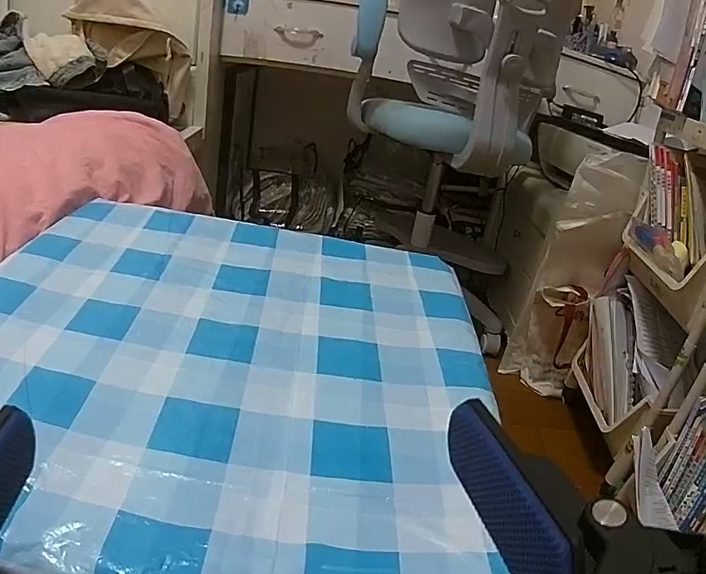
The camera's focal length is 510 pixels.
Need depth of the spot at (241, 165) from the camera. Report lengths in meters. 1.698
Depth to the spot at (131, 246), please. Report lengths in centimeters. 54.0
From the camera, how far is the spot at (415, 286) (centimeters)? 58.3
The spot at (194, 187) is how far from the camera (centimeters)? 91.6
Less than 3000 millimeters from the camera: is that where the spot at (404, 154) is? yes
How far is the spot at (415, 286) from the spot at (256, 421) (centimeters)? 28.6
